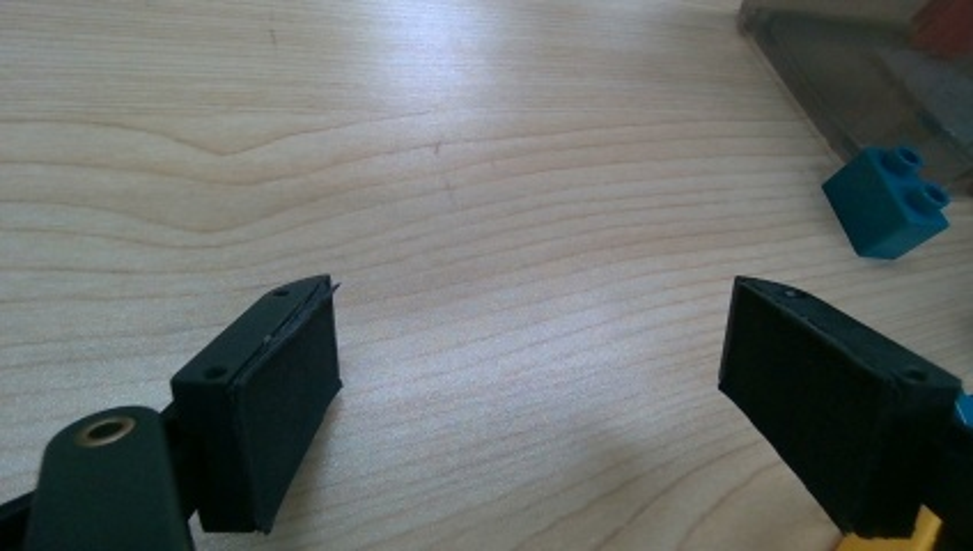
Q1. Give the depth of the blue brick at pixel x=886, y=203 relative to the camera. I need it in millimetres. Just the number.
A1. 155

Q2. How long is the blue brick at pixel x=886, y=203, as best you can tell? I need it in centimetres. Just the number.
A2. 3.3

